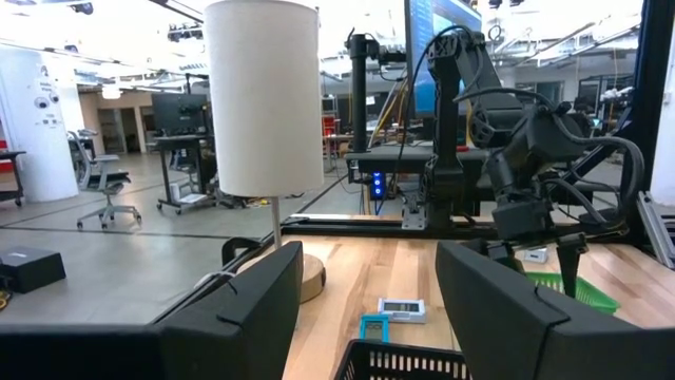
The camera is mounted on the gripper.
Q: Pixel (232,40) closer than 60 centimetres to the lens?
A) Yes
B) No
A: A
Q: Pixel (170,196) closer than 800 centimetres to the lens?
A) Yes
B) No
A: A
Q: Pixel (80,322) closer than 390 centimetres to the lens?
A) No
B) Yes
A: B
